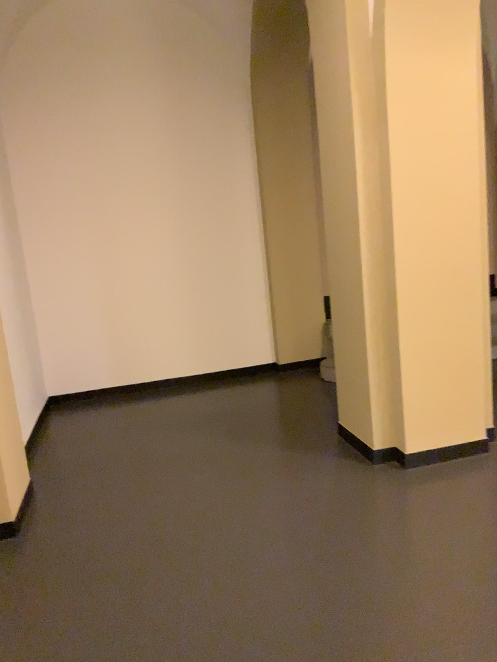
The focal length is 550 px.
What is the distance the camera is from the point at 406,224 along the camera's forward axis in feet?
9.85

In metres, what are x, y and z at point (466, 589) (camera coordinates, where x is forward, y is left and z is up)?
(2.12, -0.84, -1.02)

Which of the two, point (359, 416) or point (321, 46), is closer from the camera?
point (321, 46)

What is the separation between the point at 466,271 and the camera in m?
3.10

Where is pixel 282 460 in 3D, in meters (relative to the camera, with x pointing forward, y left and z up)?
(3.50, -0.22, -0.87)

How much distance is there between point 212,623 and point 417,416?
1654mm

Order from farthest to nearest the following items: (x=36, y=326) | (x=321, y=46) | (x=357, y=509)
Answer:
(x=36, y=326) → (x=321, y=46) → (x=357, y=509)

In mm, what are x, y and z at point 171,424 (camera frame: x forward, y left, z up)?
(4383, 609, -799)

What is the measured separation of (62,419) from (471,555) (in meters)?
3.49

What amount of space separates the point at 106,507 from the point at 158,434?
3.62 ft

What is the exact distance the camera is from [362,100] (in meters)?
3.00

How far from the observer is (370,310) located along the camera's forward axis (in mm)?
3162

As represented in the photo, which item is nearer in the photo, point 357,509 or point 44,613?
point 44,613

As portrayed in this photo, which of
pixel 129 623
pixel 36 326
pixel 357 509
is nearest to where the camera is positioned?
pixel 129 623

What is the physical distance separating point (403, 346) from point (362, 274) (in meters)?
0.47

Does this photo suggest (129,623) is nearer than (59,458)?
Yes

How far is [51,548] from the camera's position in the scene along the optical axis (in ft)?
8.89

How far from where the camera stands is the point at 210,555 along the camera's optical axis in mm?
2514

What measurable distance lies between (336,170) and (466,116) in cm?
74

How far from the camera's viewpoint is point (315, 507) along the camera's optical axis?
9.43 feet

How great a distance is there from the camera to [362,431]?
344cm

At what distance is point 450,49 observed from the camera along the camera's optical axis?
2895mm

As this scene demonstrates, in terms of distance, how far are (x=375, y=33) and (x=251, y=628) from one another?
2.81 metres
